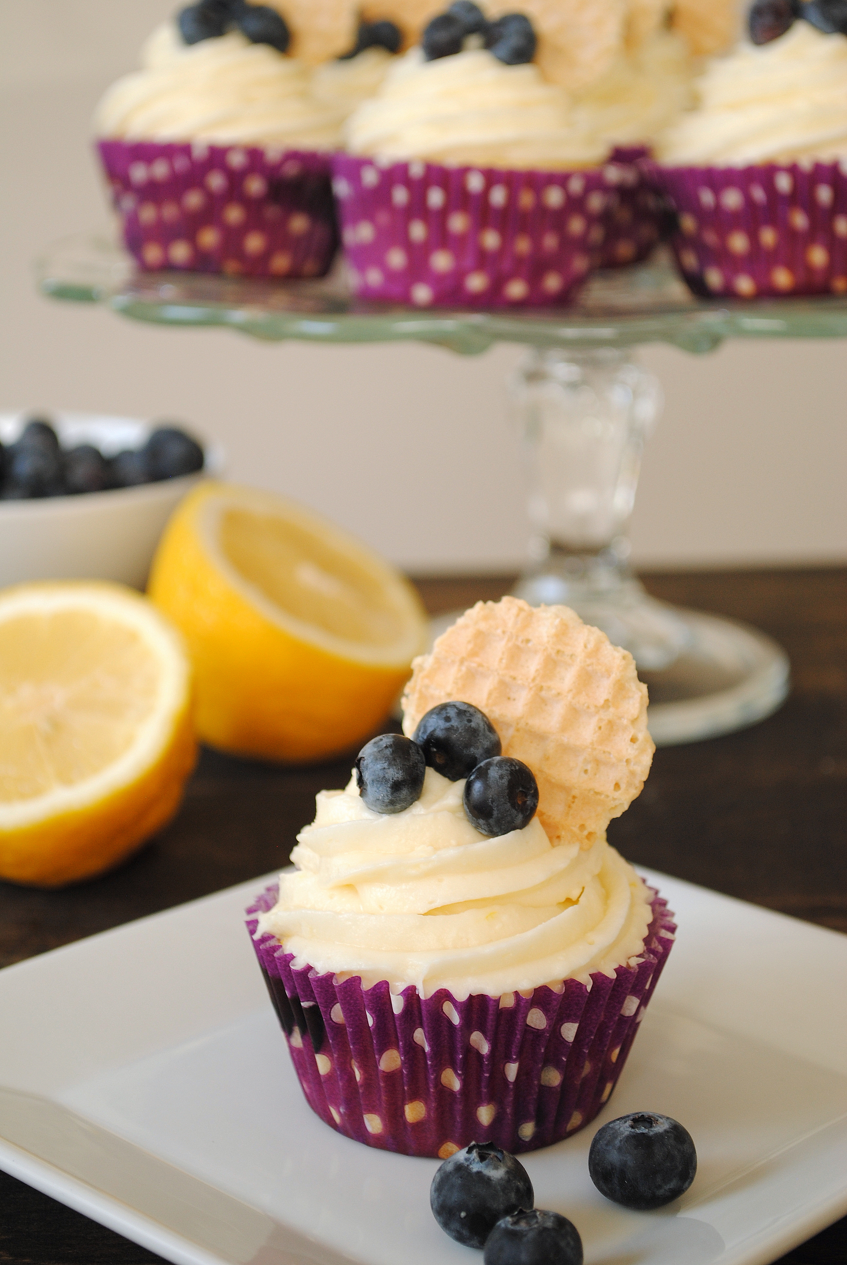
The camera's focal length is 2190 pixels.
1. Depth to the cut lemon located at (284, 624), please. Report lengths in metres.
0.490
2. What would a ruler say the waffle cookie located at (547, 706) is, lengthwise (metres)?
0.040
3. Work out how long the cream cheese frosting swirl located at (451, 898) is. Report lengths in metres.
0.058
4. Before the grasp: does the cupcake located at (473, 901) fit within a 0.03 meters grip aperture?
No
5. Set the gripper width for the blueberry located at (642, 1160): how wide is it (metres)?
0.016
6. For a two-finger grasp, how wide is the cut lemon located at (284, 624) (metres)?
0.051
